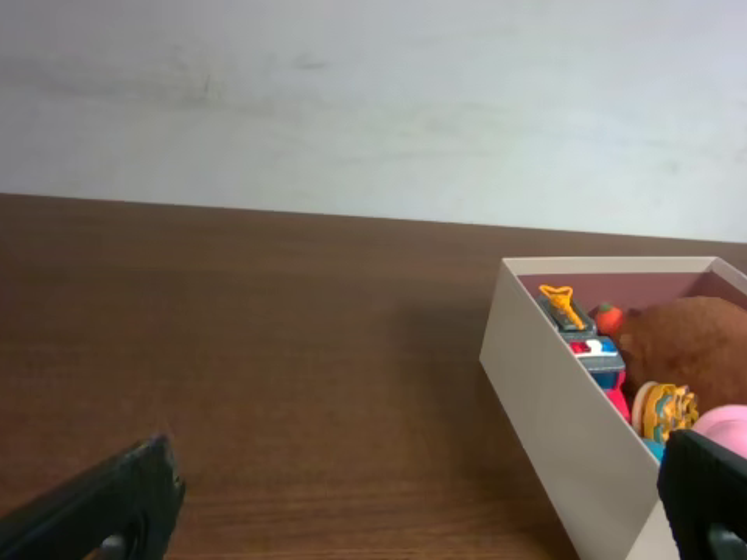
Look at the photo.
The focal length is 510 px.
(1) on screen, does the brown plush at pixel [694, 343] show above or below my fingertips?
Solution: In the picture, the brown plush at pixel [694, 343] is above the fingertips.
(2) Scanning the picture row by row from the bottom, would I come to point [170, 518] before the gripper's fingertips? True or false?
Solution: True.
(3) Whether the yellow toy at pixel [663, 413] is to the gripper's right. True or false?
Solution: True
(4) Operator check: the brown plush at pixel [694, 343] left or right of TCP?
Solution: Hmm, right.
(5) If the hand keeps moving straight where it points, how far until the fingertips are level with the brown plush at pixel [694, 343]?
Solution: The brown plush at pixel [694, 343] is 21.2cm ahead.
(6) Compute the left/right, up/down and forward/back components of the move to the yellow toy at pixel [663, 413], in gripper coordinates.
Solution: The gripper should go 14.8cm to the right, 13.7cm down and 17.2cm forward.
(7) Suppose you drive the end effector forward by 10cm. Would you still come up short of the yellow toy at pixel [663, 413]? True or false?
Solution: True
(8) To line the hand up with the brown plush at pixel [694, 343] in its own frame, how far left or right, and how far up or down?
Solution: Move 18.0cm to the right and 11.2cm down.
